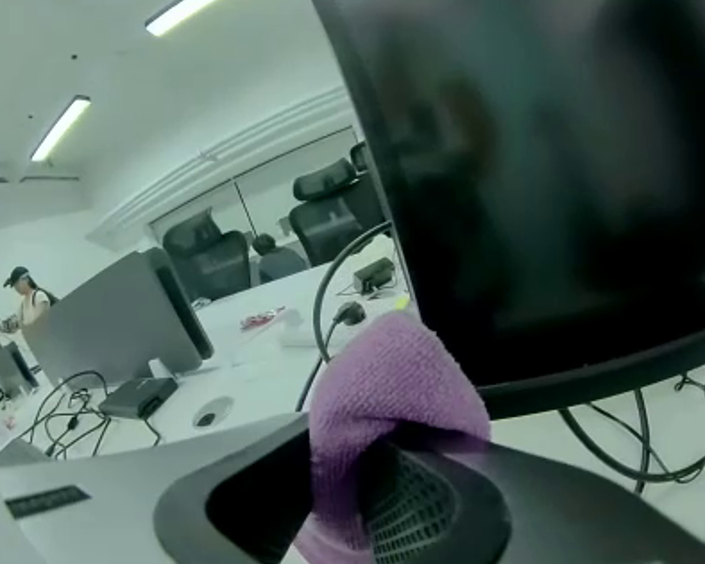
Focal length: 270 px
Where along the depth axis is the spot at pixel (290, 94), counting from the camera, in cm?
About 277.9 centimetres.
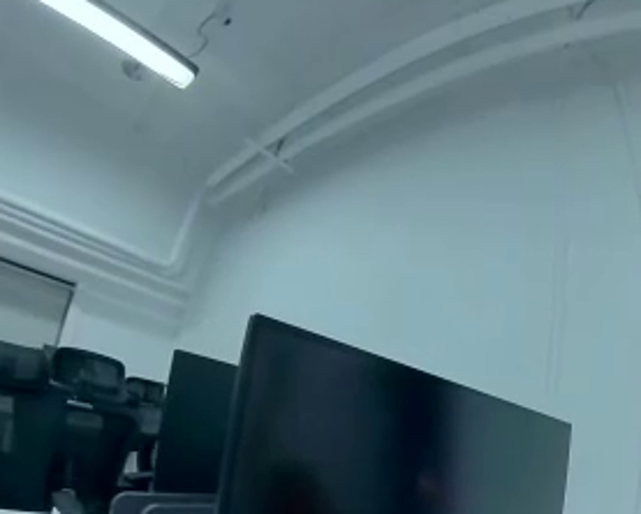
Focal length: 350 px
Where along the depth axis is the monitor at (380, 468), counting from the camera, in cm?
About 24.7 centimetres.
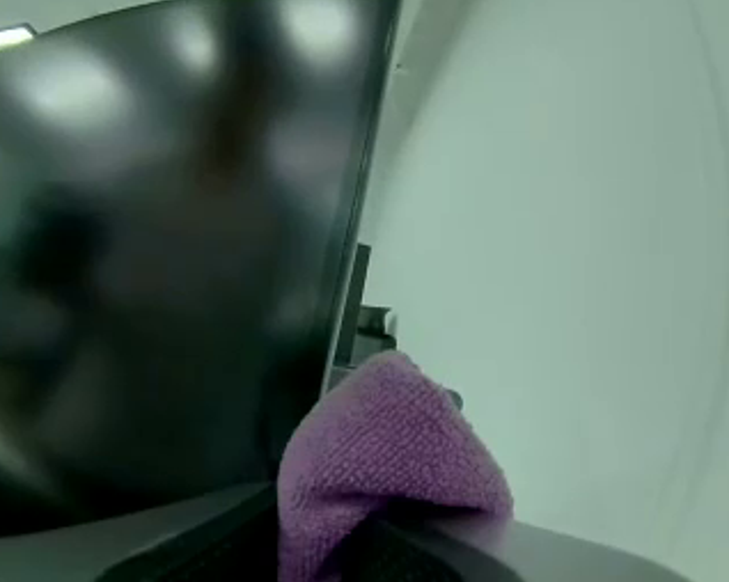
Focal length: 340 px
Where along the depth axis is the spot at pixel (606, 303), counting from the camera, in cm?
About 59.0 centimetres.
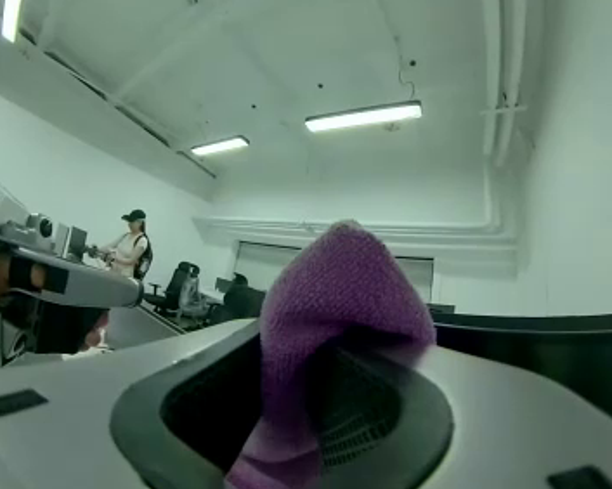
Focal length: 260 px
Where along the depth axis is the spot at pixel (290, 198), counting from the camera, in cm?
About 442.5 centimetres.
